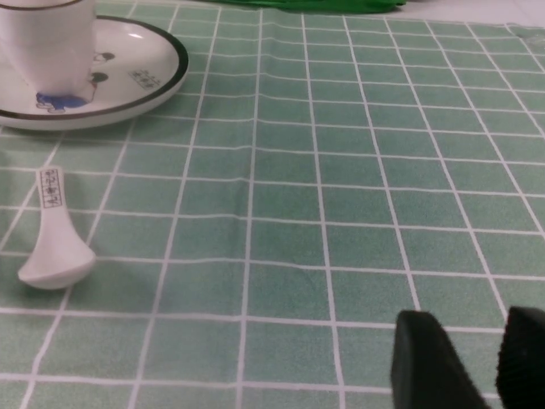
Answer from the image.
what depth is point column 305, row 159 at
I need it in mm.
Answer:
roughly 392 mm
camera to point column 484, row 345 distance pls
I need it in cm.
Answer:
roughly 27 cm
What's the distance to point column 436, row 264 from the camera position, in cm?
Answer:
roughly 32 cm
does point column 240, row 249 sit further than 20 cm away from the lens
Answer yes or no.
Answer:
yes
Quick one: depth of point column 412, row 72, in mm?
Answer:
roughly 510 mm
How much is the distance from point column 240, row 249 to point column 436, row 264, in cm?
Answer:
roughly 12 cm
